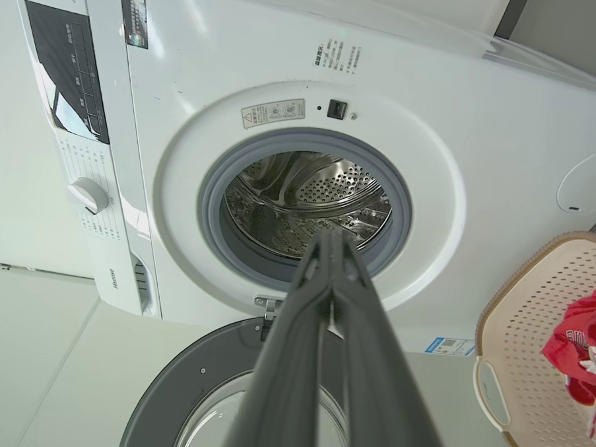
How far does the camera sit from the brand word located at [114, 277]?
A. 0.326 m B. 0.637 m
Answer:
B
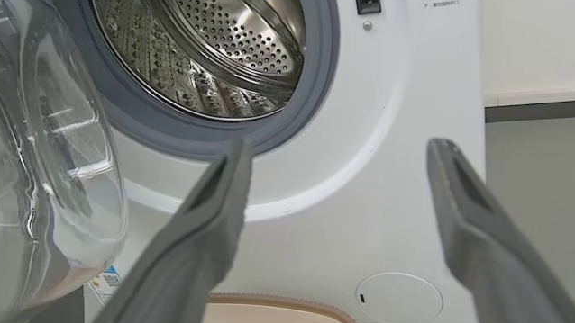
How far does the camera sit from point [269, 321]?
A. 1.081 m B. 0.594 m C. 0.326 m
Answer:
B
